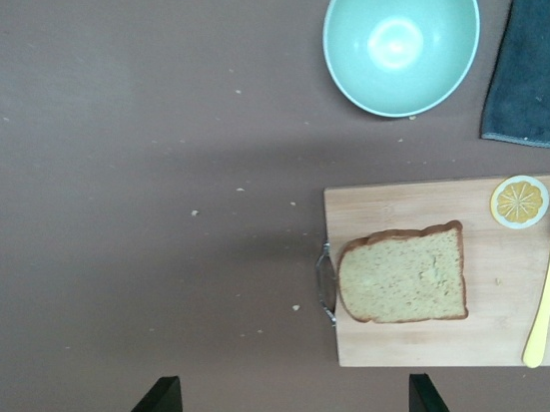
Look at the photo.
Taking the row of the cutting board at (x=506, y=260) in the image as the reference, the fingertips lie below it.
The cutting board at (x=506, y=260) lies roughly 13.7 inches from the fingertips.
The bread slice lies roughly 11.3 inches from the fingertips.
